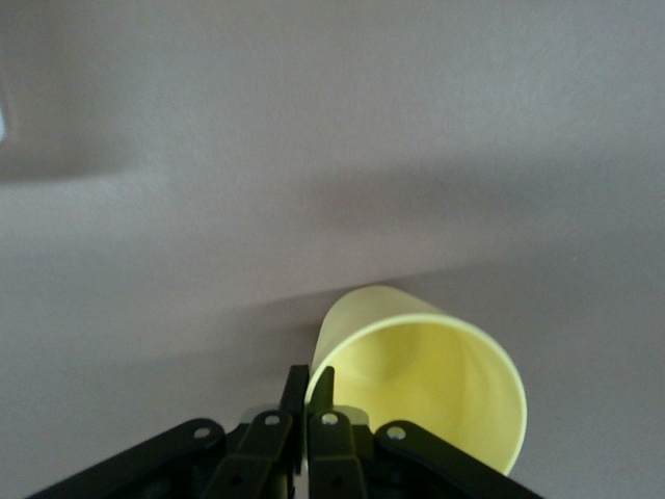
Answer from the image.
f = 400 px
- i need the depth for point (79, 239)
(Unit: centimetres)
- 19.4 cm
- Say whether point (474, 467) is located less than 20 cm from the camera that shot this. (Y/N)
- Y
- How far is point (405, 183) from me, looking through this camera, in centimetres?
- 19.9 cm
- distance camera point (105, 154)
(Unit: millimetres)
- 187 mm
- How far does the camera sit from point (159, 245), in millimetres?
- 197 mm
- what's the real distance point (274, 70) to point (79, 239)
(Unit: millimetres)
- 124 mm
